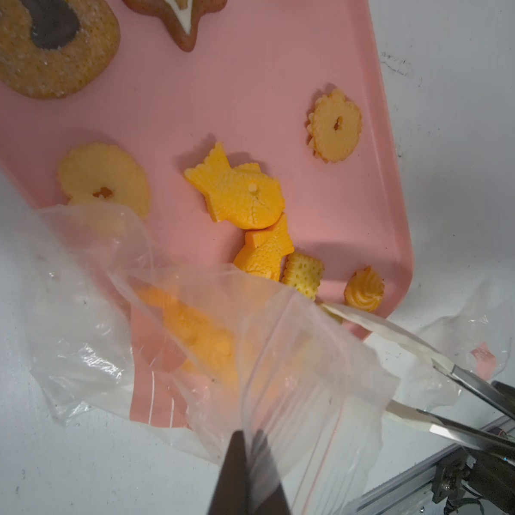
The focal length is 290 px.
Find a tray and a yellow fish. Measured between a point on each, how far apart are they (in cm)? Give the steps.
Tray: at (168, 101), depth ≈ 15.3 cm
Yellow fish: at (242, 195), depth ≈ 17.2 cm
Gap across the image ≈ 5.9 cm
Depth gap = 17.2 - 15.3 = 1.9 cm
Straight-line distance = √(gap across the image² + depth gap²) = √(5.9² + 1.9²) = 6.2 cm
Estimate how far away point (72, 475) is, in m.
0.179
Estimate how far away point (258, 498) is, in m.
0.066
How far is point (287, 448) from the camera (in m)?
0.081
